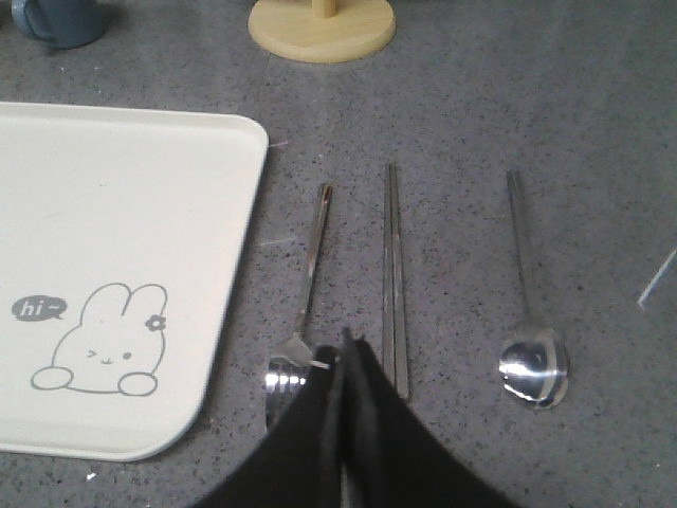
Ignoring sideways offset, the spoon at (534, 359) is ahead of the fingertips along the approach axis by six inches.
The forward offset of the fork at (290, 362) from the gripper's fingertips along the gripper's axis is six inches.
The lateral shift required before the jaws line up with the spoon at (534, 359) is four inches right.
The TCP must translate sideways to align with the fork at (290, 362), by one inch left.
